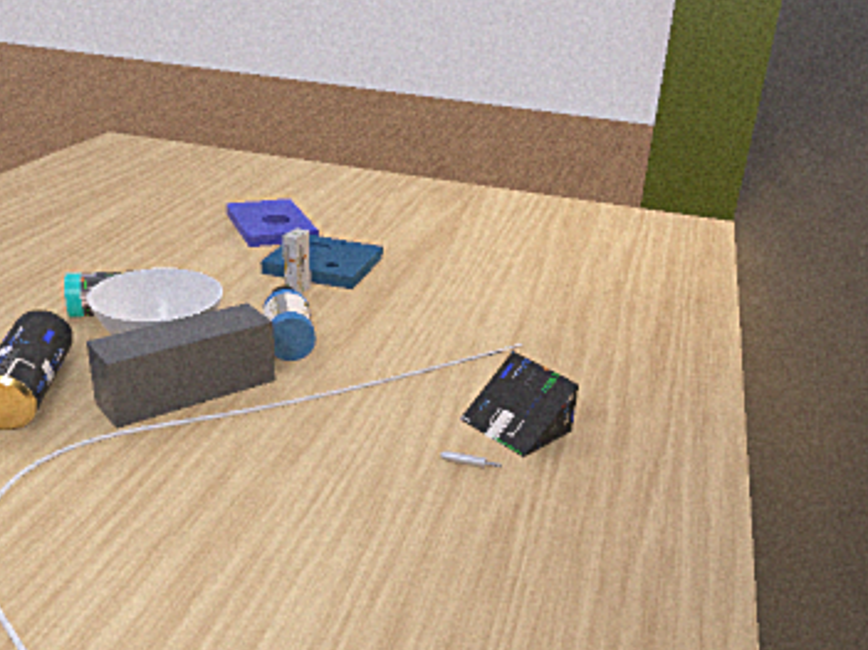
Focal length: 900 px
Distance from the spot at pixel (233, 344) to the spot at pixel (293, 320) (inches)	3.1
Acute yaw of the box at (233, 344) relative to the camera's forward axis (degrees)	51
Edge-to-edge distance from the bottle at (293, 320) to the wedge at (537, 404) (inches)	6.9
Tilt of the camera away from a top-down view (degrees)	64
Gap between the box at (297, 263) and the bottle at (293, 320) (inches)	2.1
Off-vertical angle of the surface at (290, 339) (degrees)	0
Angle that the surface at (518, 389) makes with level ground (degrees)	37
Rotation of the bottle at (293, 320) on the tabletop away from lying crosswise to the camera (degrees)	78
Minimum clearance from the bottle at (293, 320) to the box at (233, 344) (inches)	0.5
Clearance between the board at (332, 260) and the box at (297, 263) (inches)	0.6
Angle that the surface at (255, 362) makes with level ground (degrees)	90
